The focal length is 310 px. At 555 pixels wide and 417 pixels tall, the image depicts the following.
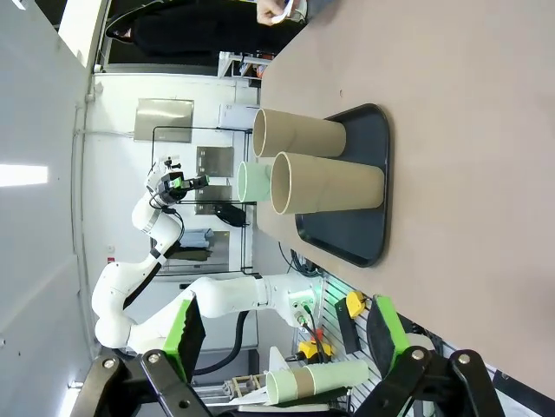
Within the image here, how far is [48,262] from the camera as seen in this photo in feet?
8.861

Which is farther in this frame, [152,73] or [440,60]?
[152,73]

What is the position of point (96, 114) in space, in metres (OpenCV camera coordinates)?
(-2.438, -1.375, 3.570)

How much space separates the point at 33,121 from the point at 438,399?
3.335m

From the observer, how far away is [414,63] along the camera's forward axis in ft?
1.234

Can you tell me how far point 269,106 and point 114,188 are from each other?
3469mm

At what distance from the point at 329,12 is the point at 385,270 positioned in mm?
553

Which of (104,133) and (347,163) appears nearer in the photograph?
(347,163)

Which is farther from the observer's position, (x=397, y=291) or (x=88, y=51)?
(x=88, y=51)

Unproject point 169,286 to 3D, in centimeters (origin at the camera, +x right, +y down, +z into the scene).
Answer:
(-145.7, 90.9, 395.1)

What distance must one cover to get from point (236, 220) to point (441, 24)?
12.301 ft

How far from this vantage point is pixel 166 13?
1.847 m

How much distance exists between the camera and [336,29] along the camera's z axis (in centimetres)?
56.6

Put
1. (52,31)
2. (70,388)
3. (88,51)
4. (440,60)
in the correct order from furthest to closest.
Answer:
(88,51) > (70,388) > (52,31) > (440,60)

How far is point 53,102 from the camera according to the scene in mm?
2573

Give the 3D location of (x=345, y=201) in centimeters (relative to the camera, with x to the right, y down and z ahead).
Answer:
(9.3, -2.2, 43.9)

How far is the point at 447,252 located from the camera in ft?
1.119

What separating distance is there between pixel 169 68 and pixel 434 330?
14.549 feet

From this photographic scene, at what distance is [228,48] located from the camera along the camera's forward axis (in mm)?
2202

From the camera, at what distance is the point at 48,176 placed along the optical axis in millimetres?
2687

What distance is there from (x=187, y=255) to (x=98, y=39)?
3.216m

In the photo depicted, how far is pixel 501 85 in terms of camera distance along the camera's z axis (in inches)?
9.85

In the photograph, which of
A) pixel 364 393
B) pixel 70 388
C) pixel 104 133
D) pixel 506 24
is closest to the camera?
pixel 506 24
